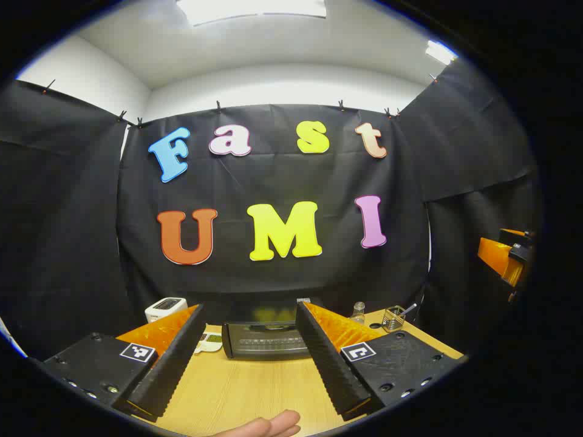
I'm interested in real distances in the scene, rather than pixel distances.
The direct distance between pixel (277, 89) and pixel (350, 275) works out to 1333 mm.
The direct distance between pixel (224, 279) and pixel (364, 220) works out to 712 mm.
The direct distance between pixel (163, 92) and pixel (139, 157) works out to 792 mm.
Of pixel (277, 89) and pixel (364, 220), nearest the camera position is pixel (364, 220).
